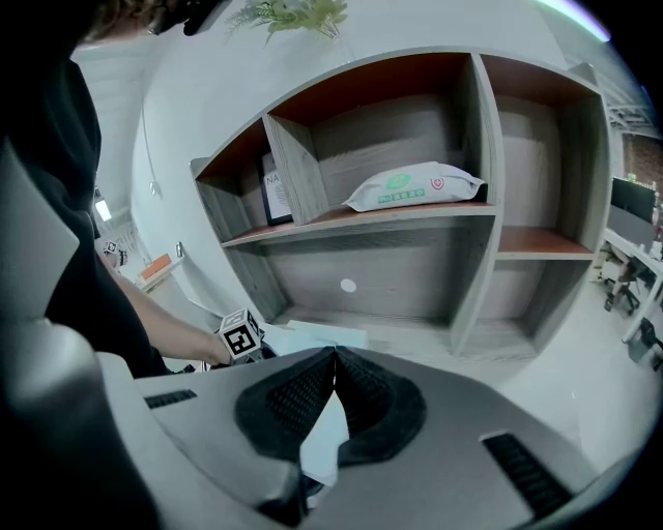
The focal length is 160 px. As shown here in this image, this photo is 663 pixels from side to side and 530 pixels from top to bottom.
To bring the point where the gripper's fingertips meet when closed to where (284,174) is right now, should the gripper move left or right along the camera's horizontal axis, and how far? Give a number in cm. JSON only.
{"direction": "left", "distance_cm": 7.6}

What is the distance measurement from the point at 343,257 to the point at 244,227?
0.352 meters

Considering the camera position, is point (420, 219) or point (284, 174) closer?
point (284, 174)

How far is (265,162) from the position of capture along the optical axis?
1.139 ft

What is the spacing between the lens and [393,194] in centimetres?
20.5

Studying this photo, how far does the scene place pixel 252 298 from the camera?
0.513 m

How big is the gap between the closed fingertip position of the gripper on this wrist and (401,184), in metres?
0.215

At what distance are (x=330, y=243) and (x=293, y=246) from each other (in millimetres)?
131

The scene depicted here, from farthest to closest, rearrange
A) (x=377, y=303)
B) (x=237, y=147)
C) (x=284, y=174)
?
(x=377, y=303)
(x=237, y=147)
(x=284, y=174)

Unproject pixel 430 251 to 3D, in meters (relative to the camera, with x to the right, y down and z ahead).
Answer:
(0.225, -0.038, 0.329)

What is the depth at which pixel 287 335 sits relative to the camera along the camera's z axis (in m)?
0.492

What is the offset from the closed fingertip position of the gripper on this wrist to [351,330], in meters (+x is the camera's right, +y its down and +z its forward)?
(0.055, 0.113, 0.287)

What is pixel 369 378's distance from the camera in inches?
2.61

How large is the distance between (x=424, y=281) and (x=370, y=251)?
0.162 meters

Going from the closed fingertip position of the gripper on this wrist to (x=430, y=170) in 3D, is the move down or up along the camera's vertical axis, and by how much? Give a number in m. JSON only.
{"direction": "up", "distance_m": 0.189}

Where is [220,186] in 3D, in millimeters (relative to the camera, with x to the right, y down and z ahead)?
(-349, -249, 390)

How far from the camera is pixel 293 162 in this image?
0.823 ft

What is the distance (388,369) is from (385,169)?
33.6cm

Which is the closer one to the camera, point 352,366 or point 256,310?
point 352,366

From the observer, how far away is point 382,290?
0.438m

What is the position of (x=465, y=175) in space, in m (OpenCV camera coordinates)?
(0.182, -0.127, 0.159)

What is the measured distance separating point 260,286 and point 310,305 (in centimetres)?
20.5

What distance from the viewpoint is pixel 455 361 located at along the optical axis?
287 millimetres

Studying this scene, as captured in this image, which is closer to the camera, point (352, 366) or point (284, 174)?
point (352, 366)

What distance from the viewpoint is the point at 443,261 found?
0.327 meters

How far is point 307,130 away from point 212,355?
519mm

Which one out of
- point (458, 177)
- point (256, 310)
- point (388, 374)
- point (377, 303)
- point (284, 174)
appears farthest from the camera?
point (256, 310)
